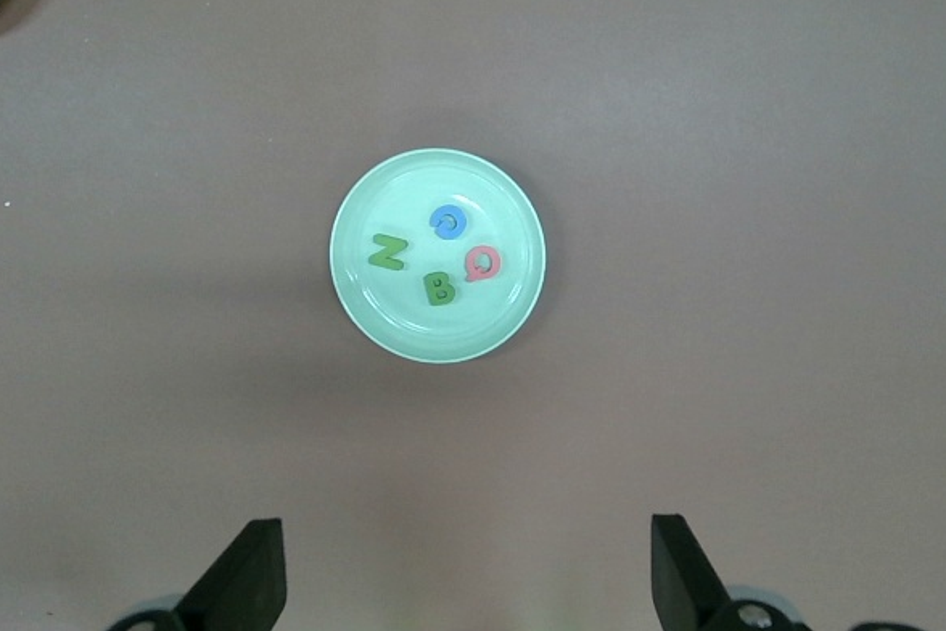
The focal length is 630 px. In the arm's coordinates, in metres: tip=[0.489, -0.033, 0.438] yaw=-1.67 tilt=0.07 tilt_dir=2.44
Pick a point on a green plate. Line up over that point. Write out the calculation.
Green plate: at (438, 237)
Spot straight below the gripper: (512, 282)
Error right in the image ≈ -0.070 m
Error up in the image ≈ 0.043 m
Image right, in the arm's axes = (cos(yaw), sin(yaw)) = (cos(-1.67), sin(-1.67)) = (-0.099, -0.995)
Image up, in the arm's axes = (-sin(yaw), cos(yaw)) = (0.995, -0.099)
Move = error right * image right + error up * image up = -0.070 * (-0.099, -0.995) + 0.043 * (0.995, -0.099) = (0.050, 0.065) m
Target = tip + move = (0.489, -0.033) + (0.050, 0.065) = (0.539, 0.032) m
Length of the move = sqrt(0.050^2 + 0.065^2) = 0.082 m
Already lined up (within 0.02 m)? 0.082 >= 0.02, so no
